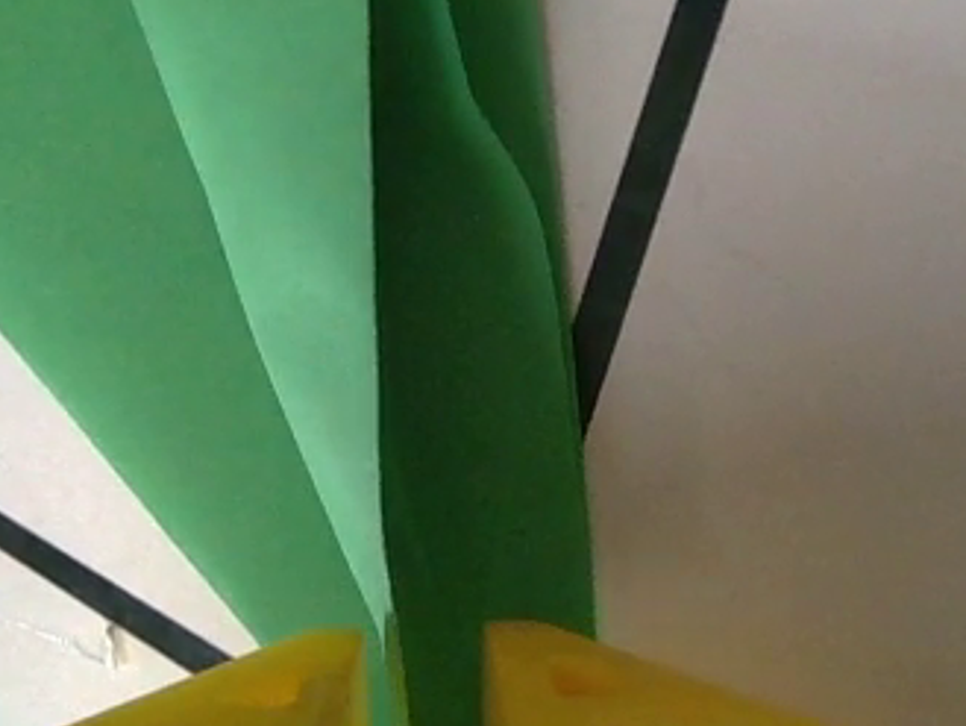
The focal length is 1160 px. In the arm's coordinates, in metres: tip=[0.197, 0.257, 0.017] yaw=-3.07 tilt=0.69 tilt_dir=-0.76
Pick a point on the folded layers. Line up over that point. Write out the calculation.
Folded layers: at (192, 72)
Where the gripper would land: (441, 674)
Error right in the picture ≈ -0.024 m
Error up in the picture ≈ 0.052 m
Picture right, in the arm's axes = (cos(yaw), sin(yaw)) = (cos(-3.07), sin(-3.07)) = (-0.997, -0.072)
Picture up, in the arm's axes = (-sin(yaw), cos(yaw)) = (0.072, -0.997)
Move = error right × picture right + error up × picture up = -0.024 × (-0.997, -0.072) + 0.052 × (0.072, -0.997) = (0.028, -0.050) m
New position = tip + move = (0.197, 0.257) + (0.028, -0.050) = (0.225, 0.207) m
Length of the move = √(0.028² + (-0.050)²) = 0.057 m
Lined up to begin with (within 0.02 m)? 0.057 ≥ 0.02, so no
